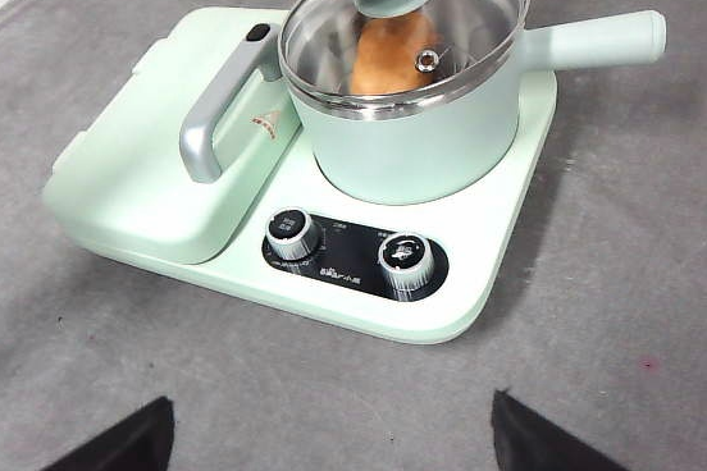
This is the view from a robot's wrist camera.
left/right shift for the steel handle seen at (258, 53):
5.4 cm left.
the lid seen at (365, 56) horizontal offset from tool tip:
2.1 cm right.
jaw alignment to the orange-brown potato:
3.7 cm right; 7.8 cm up.
Gripper-view vertical move to the steel handle seen at (258, 53):
Up.
hand-cam up/down offset from the gripper's centerline to the lid seen at (365, 56):
6.9 cm up.
viewer distance to the orange-brown potato:
36.5 cm.
